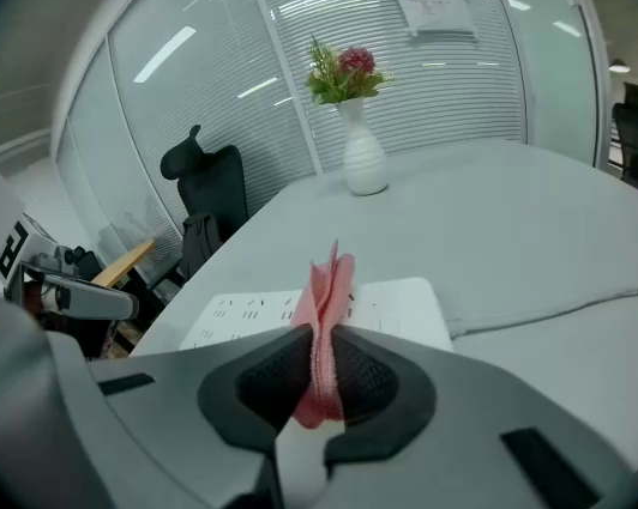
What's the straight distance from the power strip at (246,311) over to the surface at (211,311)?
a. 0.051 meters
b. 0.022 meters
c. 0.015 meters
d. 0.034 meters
a
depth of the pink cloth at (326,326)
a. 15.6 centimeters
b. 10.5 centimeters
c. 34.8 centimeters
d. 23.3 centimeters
b
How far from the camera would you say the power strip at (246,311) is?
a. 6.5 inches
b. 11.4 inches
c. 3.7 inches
a
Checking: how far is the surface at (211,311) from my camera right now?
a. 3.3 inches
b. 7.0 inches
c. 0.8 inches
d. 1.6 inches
b
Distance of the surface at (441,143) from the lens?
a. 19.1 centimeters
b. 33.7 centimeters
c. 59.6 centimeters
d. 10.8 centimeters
c
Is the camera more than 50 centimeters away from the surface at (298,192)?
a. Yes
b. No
a
